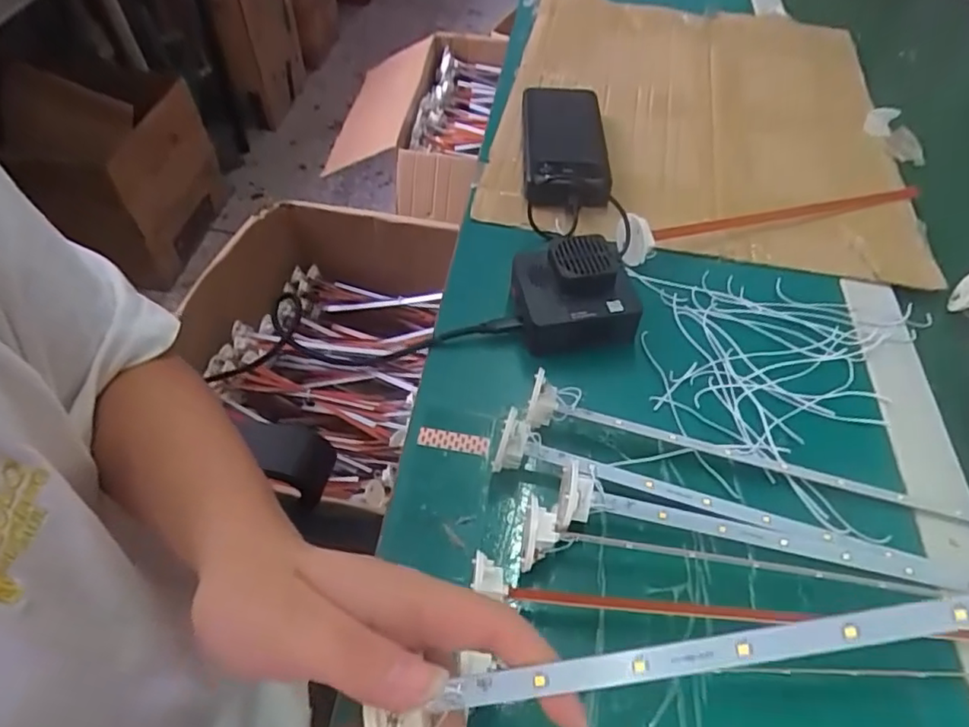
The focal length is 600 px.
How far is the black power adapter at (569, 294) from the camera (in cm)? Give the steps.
Opposite edges: (512, 303), (641, 303)
Actual size ≈ 8.8 cm
Size in the image = 641 - 512 = 129 px
Depth = focal length · actual size / size in the image = 600 · 8.8 / 129 = 40.9 cm
